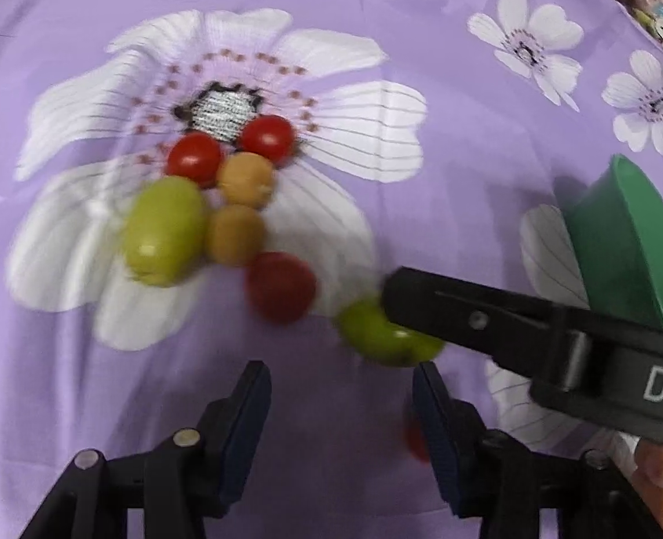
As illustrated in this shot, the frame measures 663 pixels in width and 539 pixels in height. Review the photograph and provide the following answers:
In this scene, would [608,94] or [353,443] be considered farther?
[608,94]

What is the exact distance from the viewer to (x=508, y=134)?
22.7 cm

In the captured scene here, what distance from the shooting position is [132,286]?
0.124 m

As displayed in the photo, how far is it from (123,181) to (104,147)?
0.019 m

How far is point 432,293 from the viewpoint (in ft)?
0.335

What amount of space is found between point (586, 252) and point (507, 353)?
15.5 cm

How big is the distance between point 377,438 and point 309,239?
9.4cm

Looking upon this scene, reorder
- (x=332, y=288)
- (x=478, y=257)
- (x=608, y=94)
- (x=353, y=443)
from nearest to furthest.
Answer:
(x=353, y=443), (x=332, y=288), (x=478, y=257), (x=608, y=94)

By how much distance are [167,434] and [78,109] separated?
0.488 feet

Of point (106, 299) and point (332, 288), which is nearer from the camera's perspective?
point (106, 299)

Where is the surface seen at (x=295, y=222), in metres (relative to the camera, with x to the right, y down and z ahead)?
(-0.017, -0.022, 0.169)

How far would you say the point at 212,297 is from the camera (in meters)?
0.138

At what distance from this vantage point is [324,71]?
0.193 metres

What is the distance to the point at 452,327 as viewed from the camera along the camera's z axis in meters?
0.095

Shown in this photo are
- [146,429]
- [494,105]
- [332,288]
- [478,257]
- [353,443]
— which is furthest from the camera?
[494,105]

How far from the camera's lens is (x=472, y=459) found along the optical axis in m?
0.069

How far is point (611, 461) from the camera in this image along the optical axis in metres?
0.057

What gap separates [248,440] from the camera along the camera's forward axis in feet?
0.287

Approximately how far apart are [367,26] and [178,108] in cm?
20.4

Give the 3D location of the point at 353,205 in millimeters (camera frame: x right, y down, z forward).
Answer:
(12, -34, 184)

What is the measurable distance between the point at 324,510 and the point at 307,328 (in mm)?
75

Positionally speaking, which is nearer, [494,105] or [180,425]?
[180,425]

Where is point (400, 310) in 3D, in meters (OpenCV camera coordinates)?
(0.022, 0.013, 0.110)
